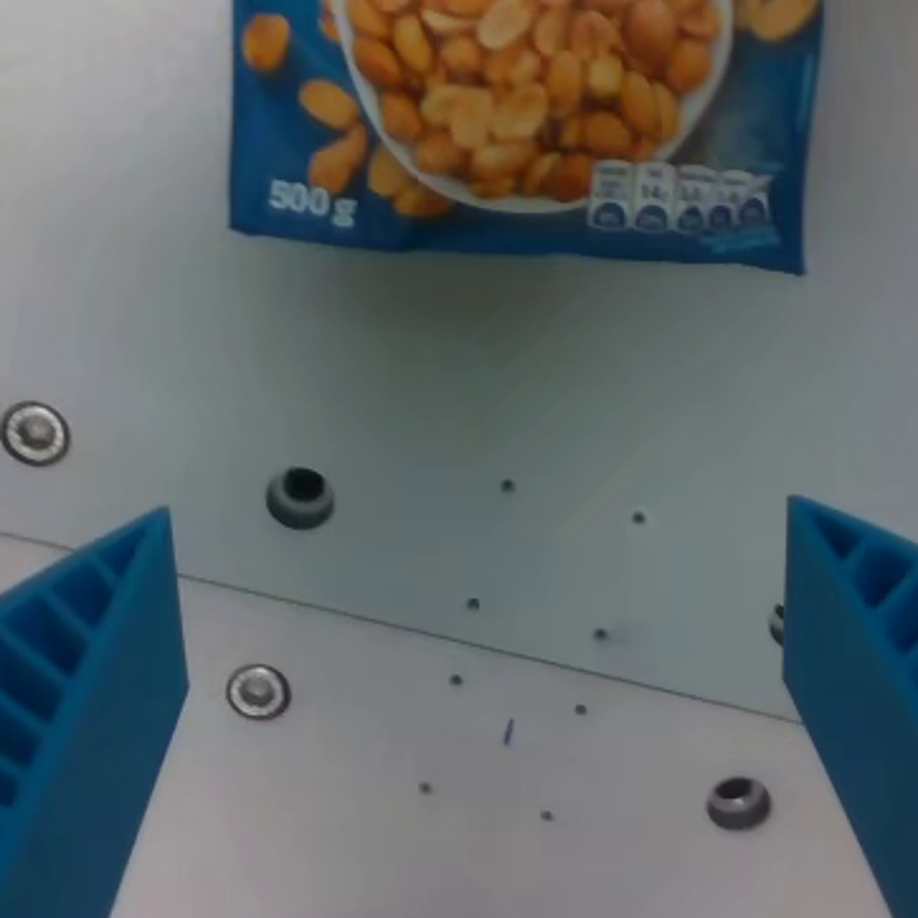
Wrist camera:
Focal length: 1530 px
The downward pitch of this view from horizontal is 66 degrees.
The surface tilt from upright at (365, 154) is 77 degrees.
